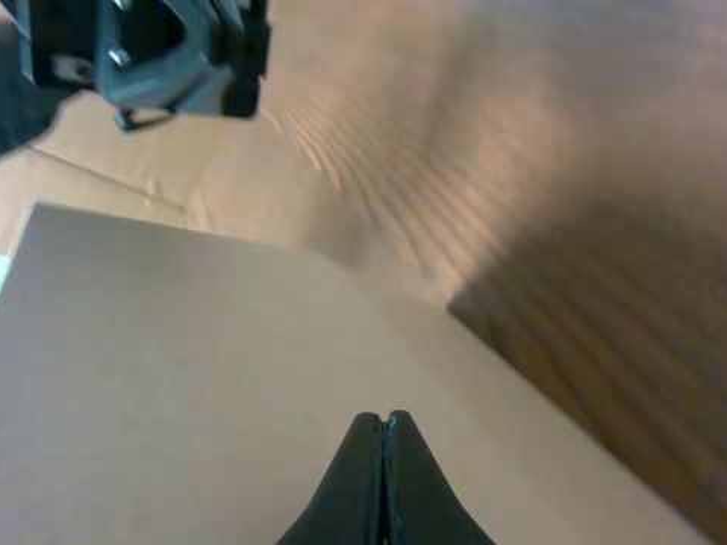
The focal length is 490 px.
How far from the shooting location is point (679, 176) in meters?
0.226

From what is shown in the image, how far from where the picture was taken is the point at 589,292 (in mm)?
245

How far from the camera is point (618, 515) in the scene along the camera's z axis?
170 mm

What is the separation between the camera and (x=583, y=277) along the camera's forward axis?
250 millimetres

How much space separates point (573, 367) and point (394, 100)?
30.9cm

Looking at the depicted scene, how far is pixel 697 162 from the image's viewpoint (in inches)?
8.71

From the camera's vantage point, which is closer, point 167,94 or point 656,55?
point 167,94

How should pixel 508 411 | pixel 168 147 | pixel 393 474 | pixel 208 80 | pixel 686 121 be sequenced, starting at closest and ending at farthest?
1. pixel 393 474
2. pixel 208 80
3. pixel 508 411
4. pixel 686 121
5. pixel 168 147

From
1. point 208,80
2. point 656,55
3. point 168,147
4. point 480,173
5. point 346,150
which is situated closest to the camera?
point 208,80

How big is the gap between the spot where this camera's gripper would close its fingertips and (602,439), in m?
0.169

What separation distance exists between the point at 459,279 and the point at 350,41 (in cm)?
38.7

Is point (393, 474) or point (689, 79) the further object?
point (689, 79)

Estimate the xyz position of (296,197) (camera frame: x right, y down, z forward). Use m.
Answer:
(-0.076, -0.086, 0.565)

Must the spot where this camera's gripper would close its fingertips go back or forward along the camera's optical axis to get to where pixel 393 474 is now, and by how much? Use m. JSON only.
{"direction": "back", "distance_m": 0.028}

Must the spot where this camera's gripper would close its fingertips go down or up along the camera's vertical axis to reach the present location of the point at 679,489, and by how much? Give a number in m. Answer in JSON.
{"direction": "down", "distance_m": 0.052}

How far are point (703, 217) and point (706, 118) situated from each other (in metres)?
0.050

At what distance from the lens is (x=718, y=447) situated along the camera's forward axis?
184 millimetres

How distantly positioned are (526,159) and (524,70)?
7.2cm

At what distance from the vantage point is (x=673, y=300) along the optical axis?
21.2cm

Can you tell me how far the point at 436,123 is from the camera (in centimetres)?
39.1

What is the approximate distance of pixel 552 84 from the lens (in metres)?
0.306

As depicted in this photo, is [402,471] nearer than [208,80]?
Yes

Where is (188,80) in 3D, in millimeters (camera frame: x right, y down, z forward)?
(-61, -67, 173)

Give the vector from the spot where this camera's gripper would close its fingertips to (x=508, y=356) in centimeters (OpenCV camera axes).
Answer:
(7.9, 1.3, 17.8)

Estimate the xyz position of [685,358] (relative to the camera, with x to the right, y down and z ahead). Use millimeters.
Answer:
(136, 36, 202)

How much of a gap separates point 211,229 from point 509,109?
1.881 feet

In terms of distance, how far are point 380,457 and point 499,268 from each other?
234 millimetres
